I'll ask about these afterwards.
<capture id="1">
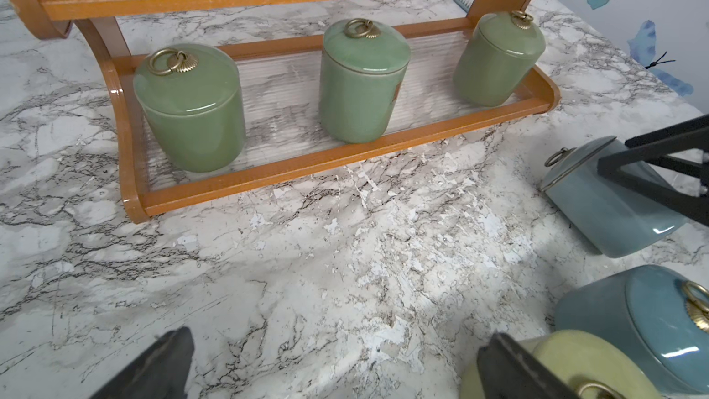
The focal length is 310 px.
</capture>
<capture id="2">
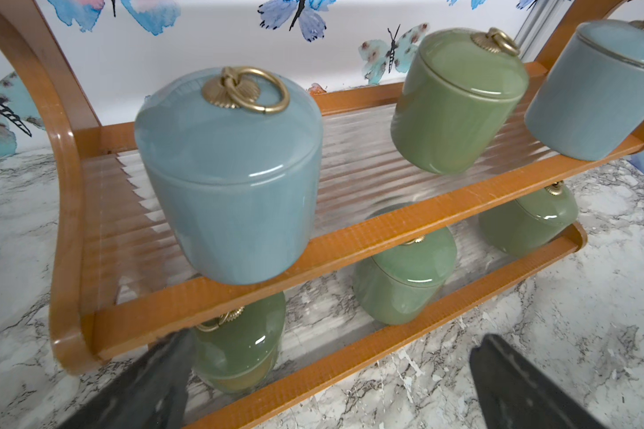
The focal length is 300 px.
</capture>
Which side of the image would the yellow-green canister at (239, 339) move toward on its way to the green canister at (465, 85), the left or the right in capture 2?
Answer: right
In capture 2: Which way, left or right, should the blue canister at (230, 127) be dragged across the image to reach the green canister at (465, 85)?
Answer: right
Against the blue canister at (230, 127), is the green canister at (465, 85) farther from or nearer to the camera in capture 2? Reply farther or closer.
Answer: farther
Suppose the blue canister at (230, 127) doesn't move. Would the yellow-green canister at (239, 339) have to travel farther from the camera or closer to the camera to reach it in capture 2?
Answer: closer
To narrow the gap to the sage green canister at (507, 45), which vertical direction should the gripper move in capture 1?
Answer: up
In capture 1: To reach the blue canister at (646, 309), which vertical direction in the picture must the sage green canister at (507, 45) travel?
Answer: down
